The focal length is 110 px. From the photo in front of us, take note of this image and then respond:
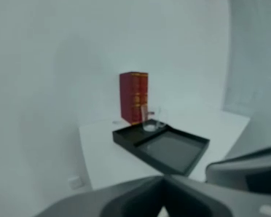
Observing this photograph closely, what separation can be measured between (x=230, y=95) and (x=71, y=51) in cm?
128.0

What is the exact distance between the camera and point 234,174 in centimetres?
5.3

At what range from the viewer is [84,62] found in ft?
1.83

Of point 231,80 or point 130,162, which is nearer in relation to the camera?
point 130,162

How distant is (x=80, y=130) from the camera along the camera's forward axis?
0.54 metres

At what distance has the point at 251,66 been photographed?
62.0cm

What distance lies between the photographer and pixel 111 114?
2.239 feet

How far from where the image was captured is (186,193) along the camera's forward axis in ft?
0.19

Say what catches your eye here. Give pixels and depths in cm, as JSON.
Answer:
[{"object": "cup", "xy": [150, 119], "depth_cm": 43.8}]

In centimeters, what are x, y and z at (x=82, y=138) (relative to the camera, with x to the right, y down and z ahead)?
(-23.1, 12.1, 45.8)

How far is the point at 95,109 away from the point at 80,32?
1.348 ft

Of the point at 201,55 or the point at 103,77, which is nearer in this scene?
the point at 103,77

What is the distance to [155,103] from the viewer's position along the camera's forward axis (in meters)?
0.83

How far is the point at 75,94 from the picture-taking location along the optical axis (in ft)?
1.85

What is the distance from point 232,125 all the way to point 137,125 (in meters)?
0.61

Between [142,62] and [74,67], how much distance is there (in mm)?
406

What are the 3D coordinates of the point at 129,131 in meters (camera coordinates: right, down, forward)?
(-0.027, 0.092, 0.443)

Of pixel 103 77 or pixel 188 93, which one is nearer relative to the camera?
pixel 103 77
